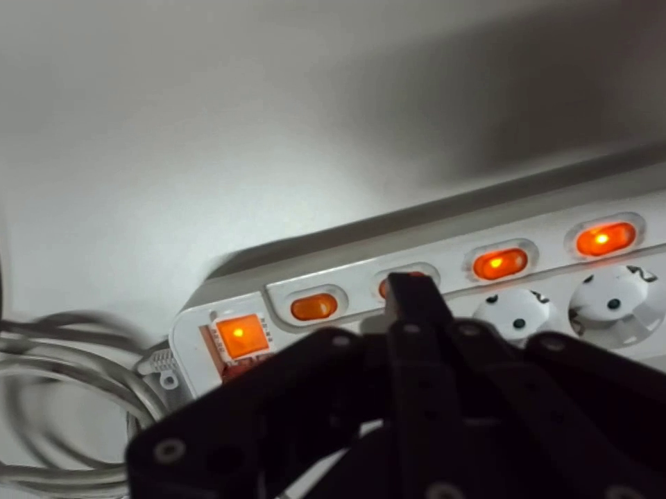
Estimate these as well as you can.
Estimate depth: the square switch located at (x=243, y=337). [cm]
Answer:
24.1
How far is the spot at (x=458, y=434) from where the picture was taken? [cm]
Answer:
8.4
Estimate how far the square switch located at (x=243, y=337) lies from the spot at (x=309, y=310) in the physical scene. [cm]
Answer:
3.5
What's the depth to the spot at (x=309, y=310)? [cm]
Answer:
23.4
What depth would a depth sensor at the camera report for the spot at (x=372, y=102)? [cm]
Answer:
23.4
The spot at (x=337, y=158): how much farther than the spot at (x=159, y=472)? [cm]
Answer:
16.4
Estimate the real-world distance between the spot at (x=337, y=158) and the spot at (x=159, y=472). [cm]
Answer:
18.4
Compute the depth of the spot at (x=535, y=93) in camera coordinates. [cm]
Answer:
22.7
